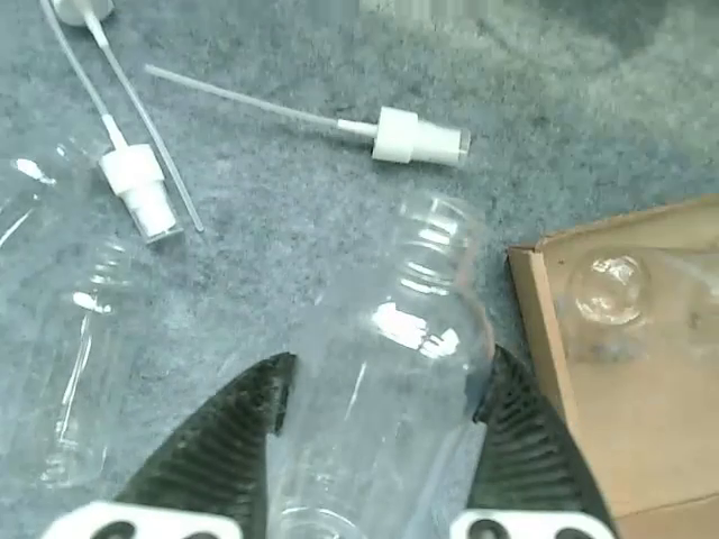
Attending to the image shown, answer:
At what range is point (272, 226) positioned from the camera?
0.783 ft

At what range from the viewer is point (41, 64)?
0.231 m

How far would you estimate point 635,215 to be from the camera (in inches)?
7.83

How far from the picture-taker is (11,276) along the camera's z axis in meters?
0.241

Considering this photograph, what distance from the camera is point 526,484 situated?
0.281 feet

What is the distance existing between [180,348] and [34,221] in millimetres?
90

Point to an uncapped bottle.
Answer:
[421, 282]

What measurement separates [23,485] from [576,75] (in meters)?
0.332

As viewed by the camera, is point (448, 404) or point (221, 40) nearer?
point (448, 404)

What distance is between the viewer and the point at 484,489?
8.6cm

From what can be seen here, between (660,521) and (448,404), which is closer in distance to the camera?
(448,404)

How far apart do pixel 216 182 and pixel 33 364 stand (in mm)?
126

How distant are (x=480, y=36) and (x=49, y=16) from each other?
196 millimetres

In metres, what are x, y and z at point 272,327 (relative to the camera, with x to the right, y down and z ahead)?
(-0.048, 0.027, 0.244)

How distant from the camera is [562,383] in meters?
0.204

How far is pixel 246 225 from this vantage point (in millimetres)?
239

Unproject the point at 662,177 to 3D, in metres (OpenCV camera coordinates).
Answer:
(0.134, -0.043, 0.235)
